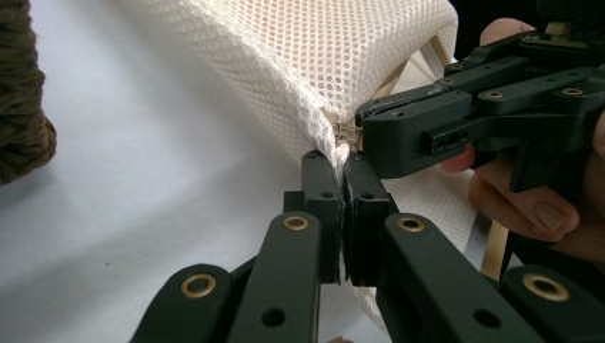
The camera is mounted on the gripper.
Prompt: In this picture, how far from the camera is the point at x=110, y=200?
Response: About 9.5 cm from the camera.

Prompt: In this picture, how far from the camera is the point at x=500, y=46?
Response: About 14.1 cm from the camera.

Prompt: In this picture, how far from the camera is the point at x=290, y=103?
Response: About 10.4 cm from the camera.

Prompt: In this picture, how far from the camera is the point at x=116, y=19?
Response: About 13.4 cm from the camera.

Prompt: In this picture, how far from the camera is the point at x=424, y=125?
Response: About 10.3 cm from the camera.

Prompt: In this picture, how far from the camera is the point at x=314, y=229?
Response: About 6.8 cm from the camera.

